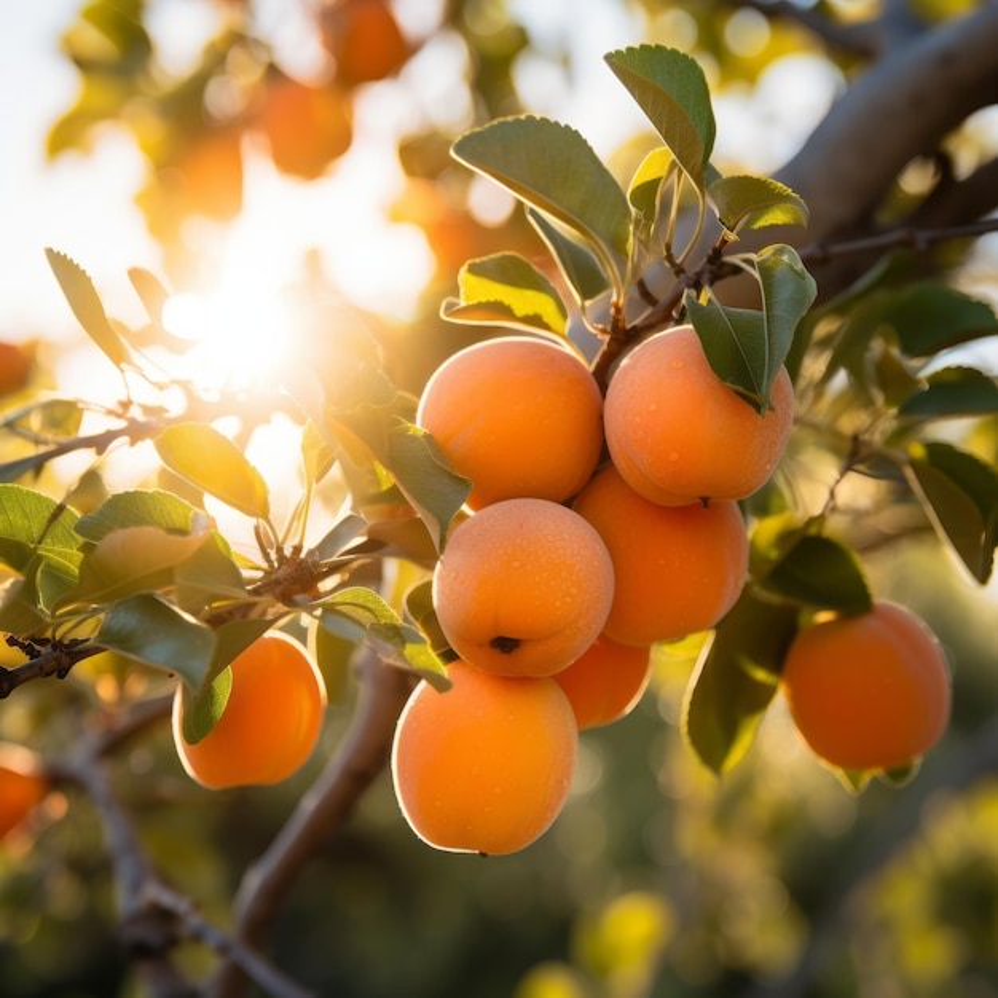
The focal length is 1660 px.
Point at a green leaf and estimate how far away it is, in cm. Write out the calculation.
Location: (737, 679)
Edge pixels: (703, 762), (767, 601)
Size in pixels = sqrt((767 - 703)**2 + (762 - 601)**2) = 173 px
Actual size ~ 5.3 cm
Depth = focal length * actual size / size in pixels = 1660 * 5.3 / 173 = 50.9 cm
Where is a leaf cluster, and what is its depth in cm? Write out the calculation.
Location: (638, 233)
Edge pixels: (456, 144), (804, 313)
Size in pixels = sqrt((804 - 456)**2 + (313 - 144)**2) = 387 px
Actual size ~ 10.1 cm
Depth = focal length * actual size / size in pixels = 1660 * 10.1 / 387 = 43.3 cm
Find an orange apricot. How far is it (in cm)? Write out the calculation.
Location: (483, 761)
Edge pixels: (412, 828), (560, 687)
Size in pixels = sqrt((560 - 412)**2 + (828 - 687)**2) = 204 px
Actual size ~ 5.0 cm
Depth = focal length * actual size / size in pixels = 1660 * 5.0 / 204 = 40.7 cm
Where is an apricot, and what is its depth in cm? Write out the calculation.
Location: (691, 424)
Edge pixels: (609, 383), (775, 466)
Size in pixels = sqrt((775 - 609)**2 + (466 - 383)**2) = 186 px
Actual size ~ 4.4 cm
Depth = focal length * actual size / size in pixels = 1660 * 4.4 / 186 = 39.3 cm
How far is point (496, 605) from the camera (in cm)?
39.1
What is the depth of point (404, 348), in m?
0.657
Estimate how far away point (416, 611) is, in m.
0.442
